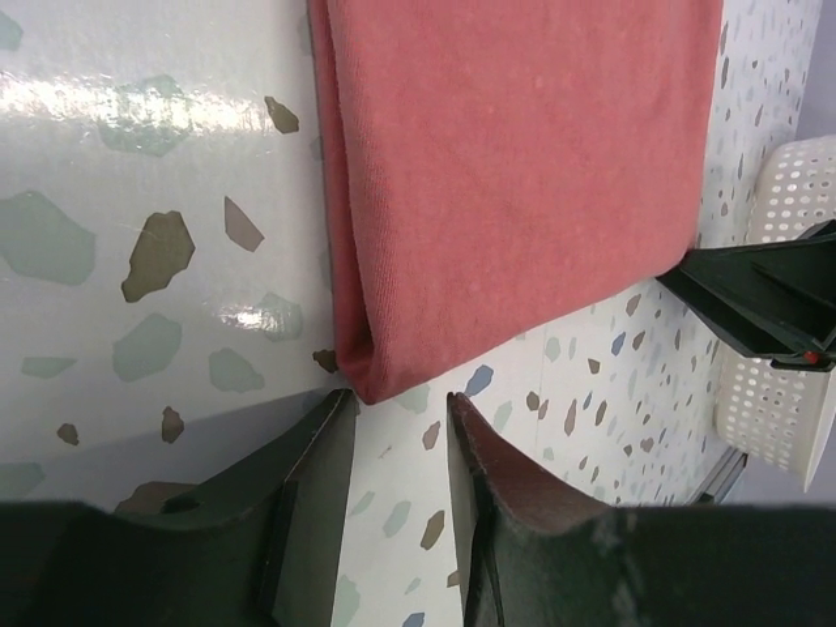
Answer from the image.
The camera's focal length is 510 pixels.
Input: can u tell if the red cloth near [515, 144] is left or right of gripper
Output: right
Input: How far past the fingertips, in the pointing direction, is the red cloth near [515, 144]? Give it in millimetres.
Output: 63
